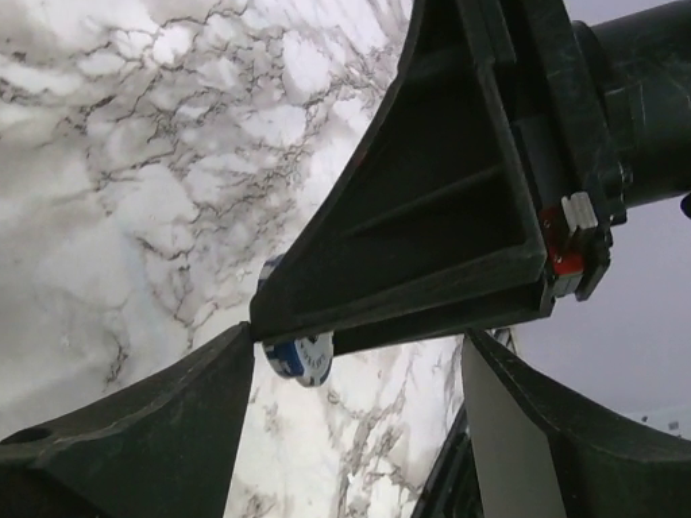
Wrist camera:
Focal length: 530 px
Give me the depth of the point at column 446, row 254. 0.133 metres.
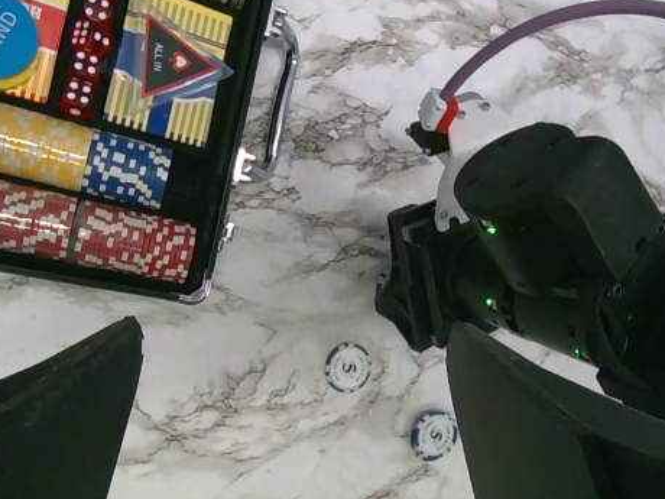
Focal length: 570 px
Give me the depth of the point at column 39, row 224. 0.317 metres.
